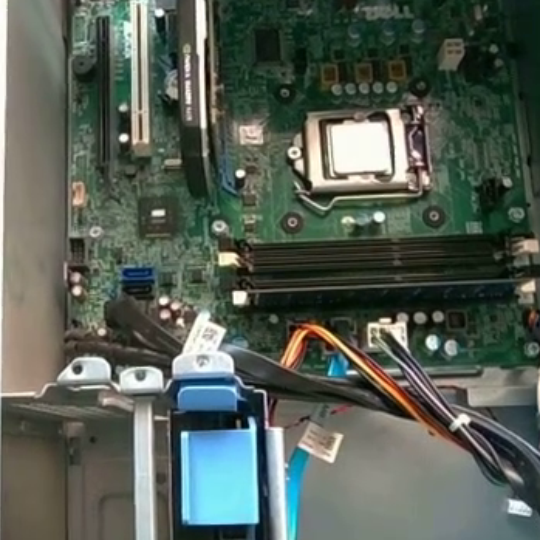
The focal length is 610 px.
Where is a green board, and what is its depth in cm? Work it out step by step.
Position in the image: (288, 37)
Opposite edges: (71, 176), (522, 176)
Apparent size = 522 − 71 = 451 px
Real size ≈ 24.3 cm
Distance from the camera = focal length × real size ÷ apparent size = 610 × 24.3 ÷ 451 = 32.9 cm
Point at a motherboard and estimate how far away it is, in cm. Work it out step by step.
Position in the image: (294, 155)
Opposite edges: (70, 177), (523, 177)
Apparent size = 523 − 70 = 453 px
Real size ≈ 24.4 cm
Distance from the camera = focal length × real size ÷ apparent size = 610 × 24.4 ÷ 453 = 32.9 cm
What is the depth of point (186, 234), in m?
0.326
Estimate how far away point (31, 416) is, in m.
0.262
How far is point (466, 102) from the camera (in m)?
0.332
